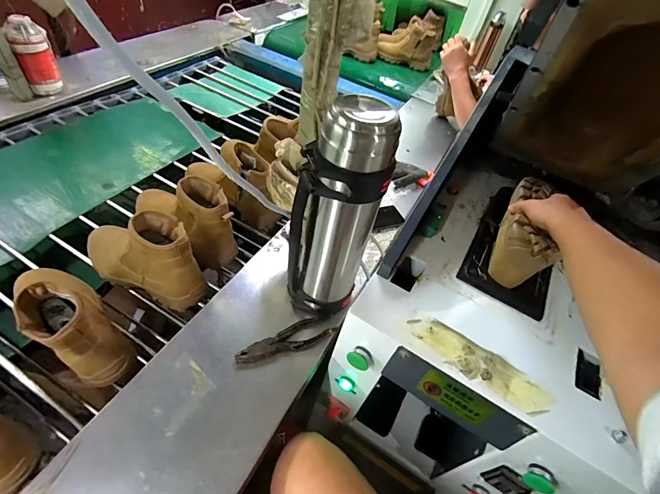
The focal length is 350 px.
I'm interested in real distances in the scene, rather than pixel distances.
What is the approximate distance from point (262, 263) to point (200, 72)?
3.722 ft

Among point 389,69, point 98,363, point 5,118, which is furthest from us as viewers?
point 389,69

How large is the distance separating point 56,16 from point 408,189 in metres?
1.609

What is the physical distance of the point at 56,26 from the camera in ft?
4.695

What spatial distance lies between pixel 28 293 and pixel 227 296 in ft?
1.002

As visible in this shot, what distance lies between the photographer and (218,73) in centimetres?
151.6

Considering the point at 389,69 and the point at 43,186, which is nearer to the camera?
the point at 43,186

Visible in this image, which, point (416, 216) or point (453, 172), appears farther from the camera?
point (453, 172)

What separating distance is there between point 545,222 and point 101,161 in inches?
43.51

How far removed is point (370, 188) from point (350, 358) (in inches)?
11.10

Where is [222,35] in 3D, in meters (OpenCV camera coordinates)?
(-0.530, -1.050, 1.713)

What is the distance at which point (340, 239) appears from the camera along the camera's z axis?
56.5cm

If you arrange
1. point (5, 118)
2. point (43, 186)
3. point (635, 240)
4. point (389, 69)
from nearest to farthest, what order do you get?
1. point (635, 240)
2. point (43, 186)
3. point (5, 118)
4. point (389, 69)

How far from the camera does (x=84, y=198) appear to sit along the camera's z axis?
872 millimetres

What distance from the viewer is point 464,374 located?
0.496 metres

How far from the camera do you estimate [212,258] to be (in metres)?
0.743

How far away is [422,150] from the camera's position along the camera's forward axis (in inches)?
53.67

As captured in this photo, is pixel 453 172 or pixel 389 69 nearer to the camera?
pixel 453 172

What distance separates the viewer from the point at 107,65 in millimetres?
1329

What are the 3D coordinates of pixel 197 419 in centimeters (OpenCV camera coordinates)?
(-20.5, 26.8, 53.7)

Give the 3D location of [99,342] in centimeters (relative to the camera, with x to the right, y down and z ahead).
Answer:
(-34.7, 14.4, 52.1)

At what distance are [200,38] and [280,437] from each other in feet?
5.741

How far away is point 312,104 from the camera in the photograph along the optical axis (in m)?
0.557
